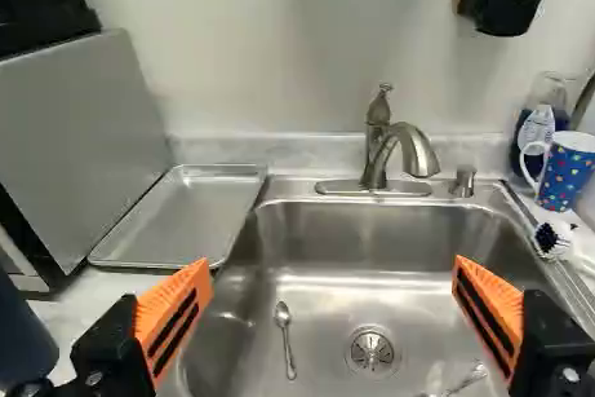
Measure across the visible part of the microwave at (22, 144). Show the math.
Real size ≈ 31.3 cm
Opposite edges: (3, 60), (56, 288)
Size in the image = √((56 − 3)² + (288 − 60)²) = 234 px
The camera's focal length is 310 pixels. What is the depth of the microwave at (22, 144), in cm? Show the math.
Distance = focal length × real size ÷ size in the image = 310 × 31.3 ÷ 234 = 41.5 cm
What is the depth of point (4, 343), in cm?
32.6
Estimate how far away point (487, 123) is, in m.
0.714
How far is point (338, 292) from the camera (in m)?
0.716
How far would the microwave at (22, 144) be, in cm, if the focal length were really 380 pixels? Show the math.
Distance = focal length × real size ÷ size in the image = 380 × 31.3 ÷ 234 = 50.8 cm
